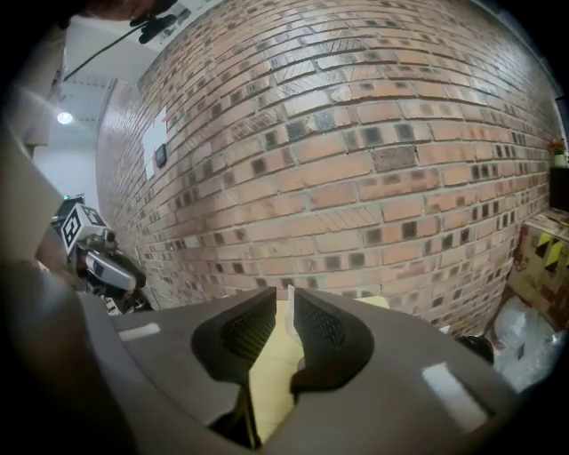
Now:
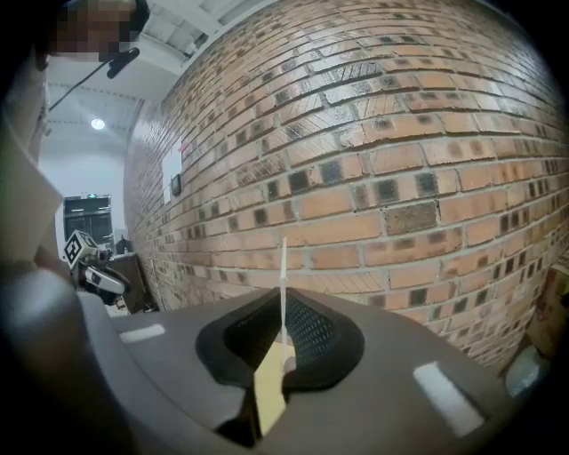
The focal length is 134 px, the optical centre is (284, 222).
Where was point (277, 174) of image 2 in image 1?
[275, 125]
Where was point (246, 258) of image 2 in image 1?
[244, 211]
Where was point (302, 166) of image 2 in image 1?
[299, 117]
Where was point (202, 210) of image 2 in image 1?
[192, 173]
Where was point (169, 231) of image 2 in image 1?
[154, 208]
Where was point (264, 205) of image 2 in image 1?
[262, 155]
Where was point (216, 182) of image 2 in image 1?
[208, 142]
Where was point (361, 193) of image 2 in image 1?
[351, 137]
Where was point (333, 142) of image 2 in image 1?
[326, 98]
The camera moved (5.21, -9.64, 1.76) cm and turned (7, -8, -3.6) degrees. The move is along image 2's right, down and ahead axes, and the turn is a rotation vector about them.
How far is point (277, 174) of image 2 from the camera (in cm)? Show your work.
In image 1: (275, 125)
Lens distortion: too large to triangulate
Depth by eye ≈ 31.5 cm
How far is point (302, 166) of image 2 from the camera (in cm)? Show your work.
In image 1: (299, 117)
Lens distortion: too large to triangulate
Depth by eye ≈ 28.7 cm
